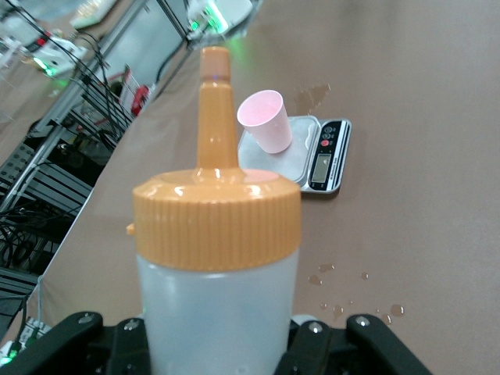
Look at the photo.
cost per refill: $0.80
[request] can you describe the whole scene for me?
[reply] a squeeze bottle with an orange cap and nozzle is up close in front of a brownish table. behind it, a small pink cup sits tilted on a silver and black digital scale, and there are some drops of liquid on the tabletop. off to the left there are metal racks, cables and some green lights.
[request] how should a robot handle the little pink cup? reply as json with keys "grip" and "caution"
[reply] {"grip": "pinch the sides gently", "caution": "it looks light and thin, so don't squeeze hard or knock it over"}
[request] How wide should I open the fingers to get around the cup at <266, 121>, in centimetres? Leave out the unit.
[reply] 6.4
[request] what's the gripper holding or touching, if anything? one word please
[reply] bottle
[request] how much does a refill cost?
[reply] a refill costs $0.80.
